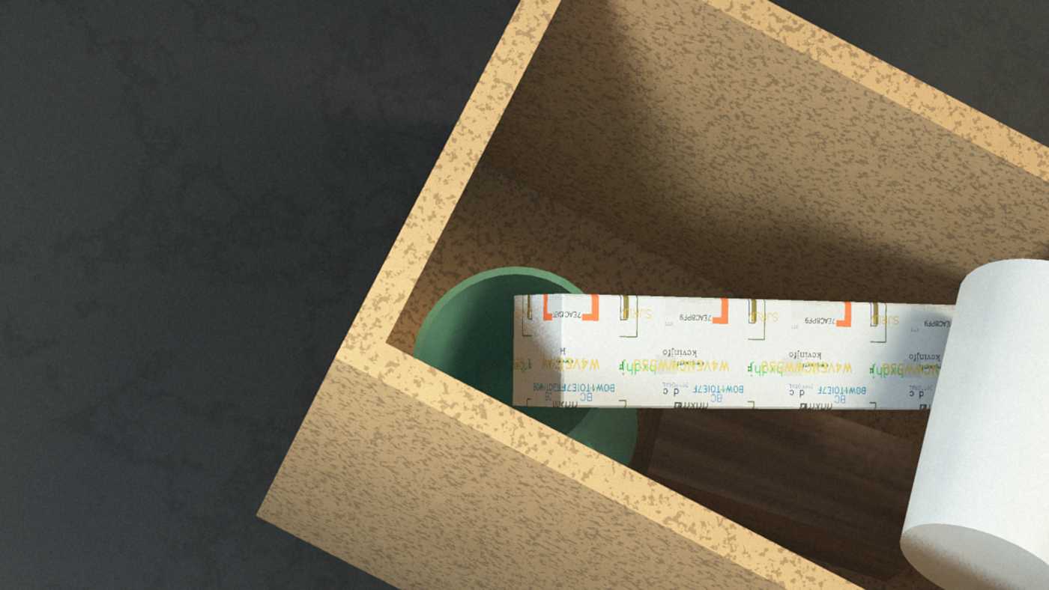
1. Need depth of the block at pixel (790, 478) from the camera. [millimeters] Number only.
1129
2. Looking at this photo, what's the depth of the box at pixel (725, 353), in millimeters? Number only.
1002
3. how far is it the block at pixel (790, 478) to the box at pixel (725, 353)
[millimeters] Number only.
144
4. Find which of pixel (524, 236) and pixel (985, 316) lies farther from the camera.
pixel (524, 236)
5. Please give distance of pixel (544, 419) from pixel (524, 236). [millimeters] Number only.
100
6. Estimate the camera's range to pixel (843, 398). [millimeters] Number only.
1026
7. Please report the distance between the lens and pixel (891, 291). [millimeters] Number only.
1129
